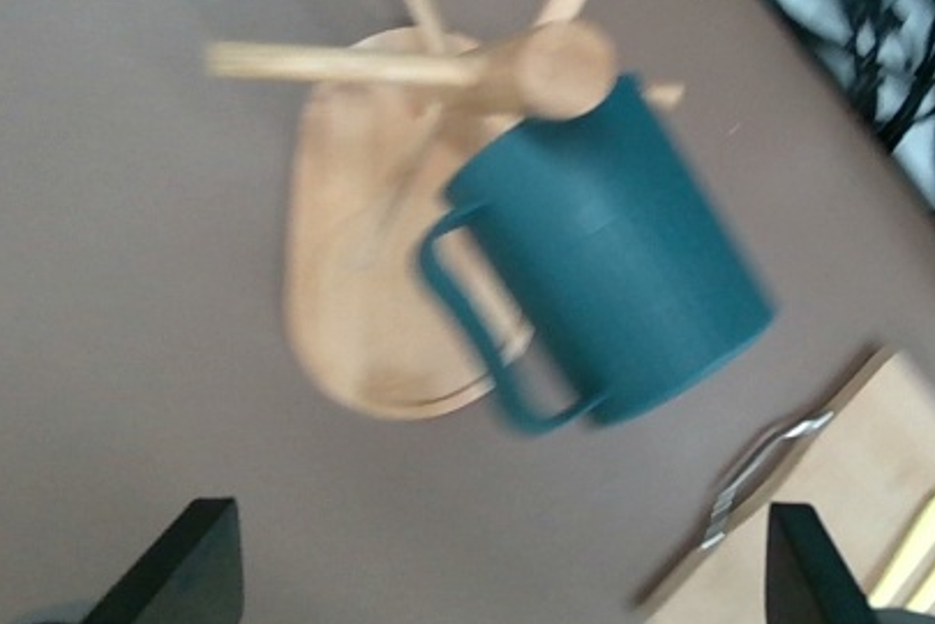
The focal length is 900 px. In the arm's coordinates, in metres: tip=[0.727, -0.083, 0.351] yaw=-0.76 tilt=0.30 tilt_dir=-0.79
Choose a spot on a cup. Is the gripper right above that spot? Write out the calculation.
Cup: pixel (585, 211)
Going straight down, the gripper lands at: (355, 275)
Offset right in the picture ≈ 0.043 m
Offset up in the picture ≈ 0.055 m
Picture right, in the arm's axes = (cos(yaw), sin(yaw)) = (cos(-0.76), sin(-0.76)) = (0.725, -0.689)
Picture up, in the arm's axes = (-sin(yaw), cos(yaw)) = (0.689, 0.725)
Move = offset right × picture right + offset up × picture up = 0.043 × (0.725, -0.689) + 0.055 × (0.689, 0.725) = (0.069, 0.010) m
Target = tip + move = (0.727, -0.083) + (0.069, 0.010) = (0.796, -0.073) m
Distance to move = √(0.069² + 0.010²) = 0.070 m
Lined up (within 0.02 m)? 0.070 ≥ 0.02, so no
